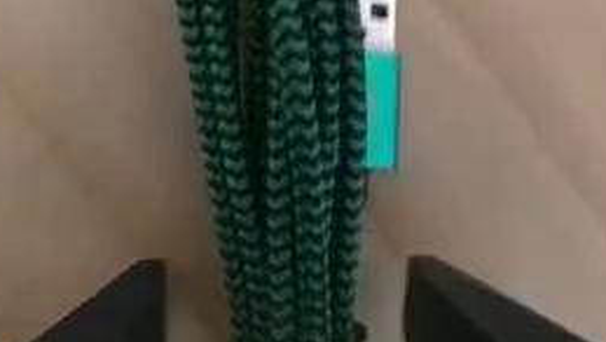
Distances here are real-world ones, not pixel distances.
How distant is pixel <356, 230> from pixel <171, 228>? 27 mm.
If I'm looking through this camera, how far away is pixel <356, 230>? 95 mm.
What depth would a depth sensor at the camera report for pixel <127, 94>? 102 mm.
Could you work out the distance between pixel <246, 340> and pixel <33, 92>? 44 mm.
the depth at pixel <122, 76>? 102 mm.
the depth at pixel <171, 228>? 106 mm.
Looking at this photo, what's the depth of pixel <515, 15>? 115 mm.
